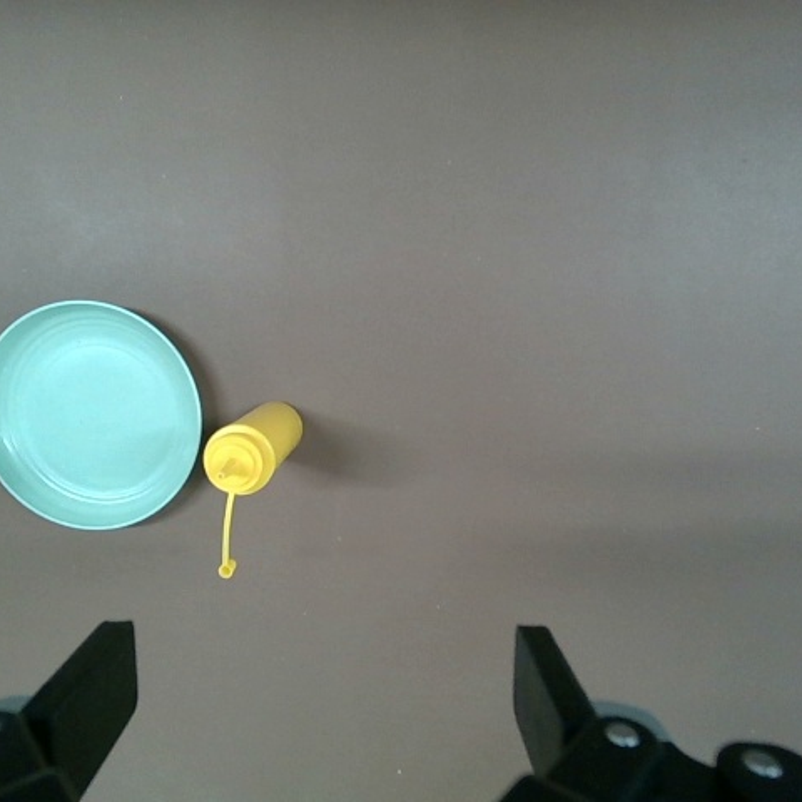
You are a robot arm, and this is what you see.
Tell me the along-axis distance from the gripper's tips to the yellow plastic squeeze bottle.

25.4 centimetres

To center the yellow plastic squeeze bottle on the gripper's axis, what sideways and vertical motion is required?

left: 6.7 centimetres; up: 0.1 centimetres

